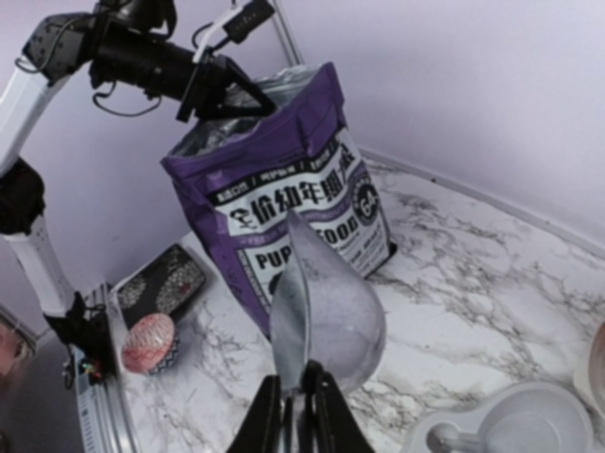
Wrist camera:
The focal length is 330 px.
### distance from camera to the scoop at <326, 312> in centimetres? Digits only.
10.4

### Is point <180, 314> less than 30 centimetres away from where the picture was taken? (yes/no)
no

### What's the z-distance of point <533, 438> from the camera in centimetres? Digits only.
22.8

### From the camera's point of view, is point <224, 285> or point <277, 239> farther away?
point <224, 285>

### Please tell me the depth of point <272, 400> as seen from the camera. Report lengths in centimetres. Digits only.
7.6

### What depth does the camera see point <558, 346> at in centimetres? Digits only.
29.4

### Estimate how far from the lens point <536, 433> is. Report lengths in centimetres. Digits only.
23.0

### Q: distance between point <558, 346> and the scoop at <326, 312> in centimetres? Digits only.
39.1

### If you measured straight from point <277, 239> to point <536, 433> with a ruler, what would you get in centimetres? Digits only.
36.4

